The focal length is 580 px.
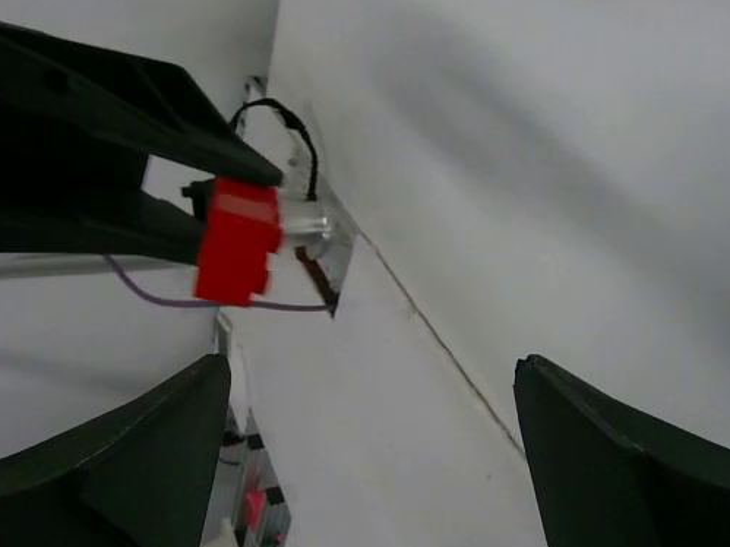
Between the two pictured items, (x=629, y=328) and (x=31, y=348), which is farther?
(x=31, y=348)

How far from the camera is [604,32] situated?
34.4 cm

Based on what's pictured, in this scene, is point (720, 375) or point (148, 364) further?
point (148, 364)

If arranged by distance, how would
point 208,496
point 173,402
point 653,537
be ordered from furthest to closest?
point 208,496 > point 173,402 > point 653,537

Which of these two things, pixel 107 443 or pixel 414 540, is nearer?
pixel 107 443

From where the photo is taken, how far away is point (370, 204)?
612mm

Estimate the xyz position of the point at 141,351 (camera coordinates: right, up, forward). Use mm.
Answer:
(-467, -164, 1210)

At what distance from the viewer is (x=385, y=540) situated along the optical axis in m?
0.630

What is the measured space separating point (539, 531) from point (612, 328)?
0.171 m

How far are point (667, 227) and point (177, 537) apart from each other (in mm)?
301

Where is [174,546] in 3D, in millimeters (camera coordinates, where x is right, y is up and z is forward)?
(-36, -51, 108)

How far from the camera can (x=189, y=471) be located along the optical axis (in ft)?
0.381

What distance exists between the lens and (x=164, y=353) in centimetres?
123.7

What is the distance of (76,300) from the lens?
107.8 cm

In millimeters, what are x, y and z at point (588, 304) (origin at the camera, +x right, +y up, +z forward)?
(146, -20, 369)

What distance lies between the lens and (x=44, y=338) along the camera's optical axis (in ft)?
3.607

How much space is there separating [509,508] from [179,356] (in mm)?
963

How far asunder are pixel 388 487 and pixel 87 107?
517 mm

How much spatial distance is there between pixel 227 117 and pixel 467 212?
615 mm

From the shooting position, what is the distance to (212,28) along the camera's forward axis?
868 mm

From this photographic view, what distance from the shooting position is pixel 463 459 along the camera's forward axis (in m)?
0.494

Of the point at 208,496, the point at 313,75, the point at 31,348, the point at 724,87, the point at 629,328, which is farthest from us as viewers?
the point at 31,348

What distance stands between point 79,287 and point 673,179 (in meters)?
1.025
